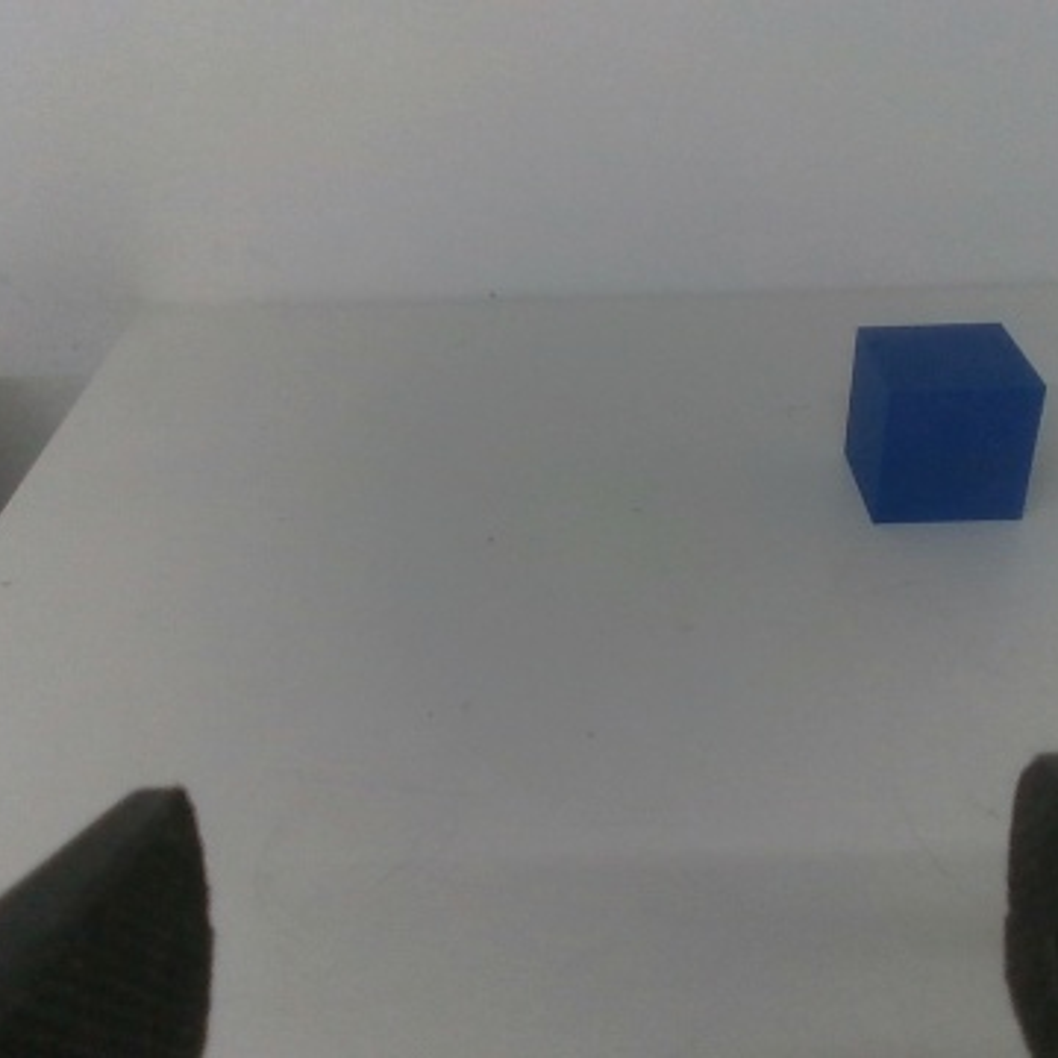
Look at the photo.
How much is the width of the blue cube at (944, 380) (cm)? 6.5 centimetres, roughly.
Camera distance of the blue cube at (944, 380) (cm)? Maybe 43.7 centimetres.
